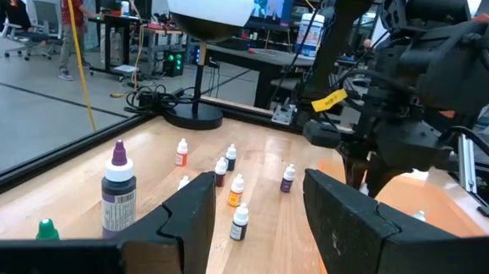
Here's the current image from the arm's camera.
Query: Compute the depth of the dark food coloring bottle at (232, 152) in camera coordinates. Answer in cm. Roughly is fine.
Result: 50
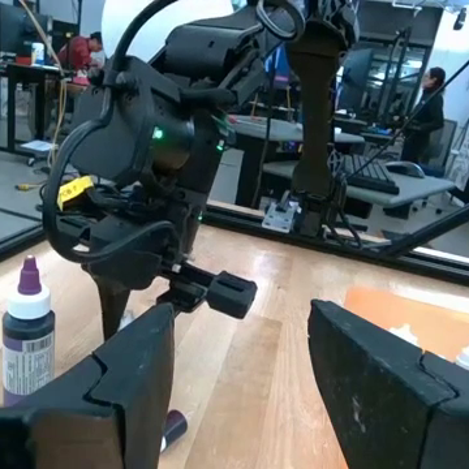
Query: Compute the depth of the purple bottle at (29, 370) in camera coordinates. Answer in cm. Roughly is fine.
Result: 28
